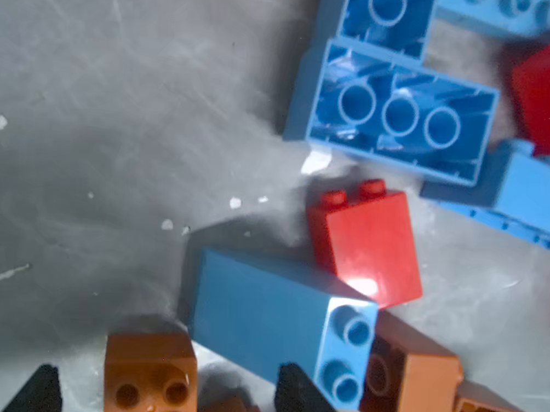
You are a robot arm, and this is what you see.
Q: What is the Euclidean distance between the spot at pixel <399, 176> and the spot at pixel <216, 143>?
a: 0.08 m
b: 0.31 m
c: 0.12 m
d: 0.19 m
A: a
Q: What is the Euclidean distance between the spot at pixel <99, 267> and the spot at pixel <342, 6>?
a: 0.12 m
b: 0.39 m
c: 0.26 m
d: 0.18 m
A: a
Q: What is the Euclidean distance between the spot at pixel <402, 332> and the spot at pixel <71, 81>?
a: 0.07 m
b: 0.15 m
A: b
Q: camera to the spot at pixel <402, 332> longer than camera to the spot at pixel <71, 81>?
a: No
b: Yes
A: b
